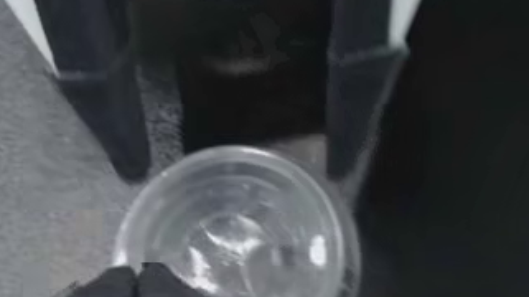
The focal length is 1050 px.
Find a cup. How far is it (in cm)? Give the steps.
Location: (252, 256)
Endpoints: (149, 183), (354, 295)
Apparent size = √((354 − 149)² + (295 − 183)²) = 234 px
Actual size ≈ 4.5 cm
Depth = focal length × actual size ÷ apparent size = 1050 × 4.5 ÷ 234 = 20.2 cm
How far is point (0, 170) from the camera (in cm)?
25.8
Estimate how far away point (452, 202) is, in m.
0.216
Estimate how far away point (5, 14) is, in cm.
26.9
